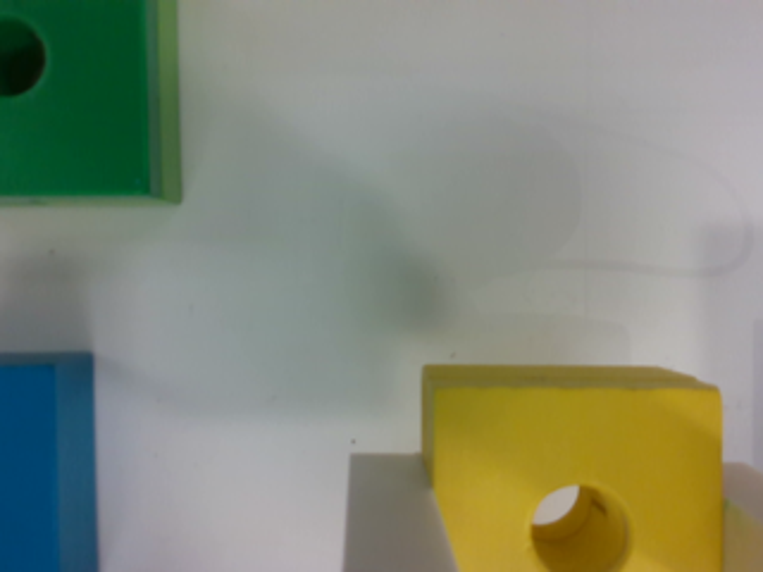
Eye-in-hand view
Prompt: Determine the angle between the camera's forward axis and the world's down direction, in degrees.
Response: 3 degrees

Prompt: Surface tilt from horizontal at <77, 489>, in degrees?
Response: 88 degrees

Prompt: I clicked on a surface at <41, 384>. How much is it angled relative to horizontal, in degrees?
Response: 10 degrees

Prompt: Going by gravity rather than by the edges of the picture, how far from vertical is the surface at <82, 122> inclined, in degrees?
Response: 89 degrees

